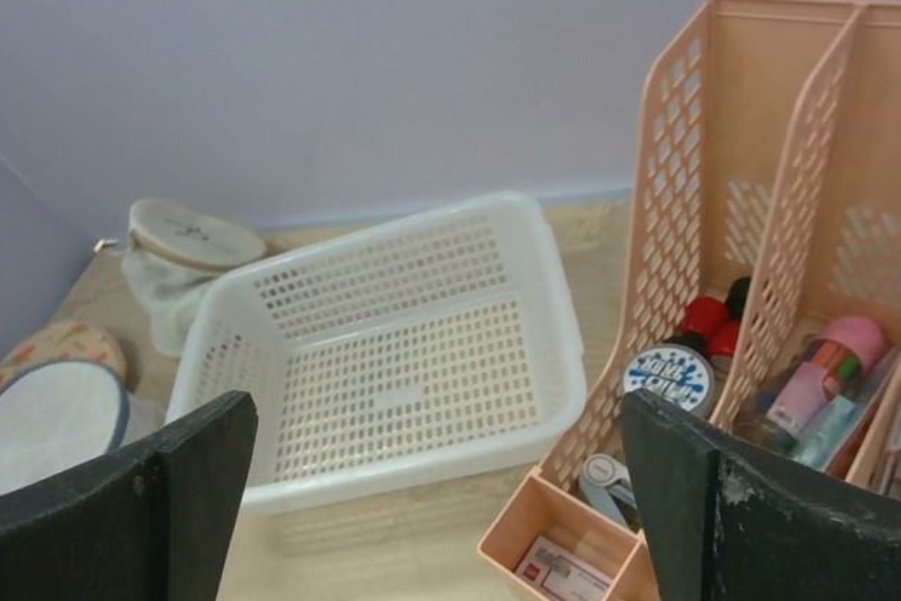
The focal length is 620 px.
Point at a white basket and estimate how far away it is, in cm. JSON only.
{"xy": [394, 337], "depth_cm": 64.0}
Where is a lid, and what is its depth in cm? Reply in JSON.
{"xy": [54, 420], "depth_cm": 55.8}
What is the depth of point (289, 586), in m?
0.52
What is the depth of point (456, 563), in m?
0.48
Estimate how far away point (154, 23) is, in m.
0.64
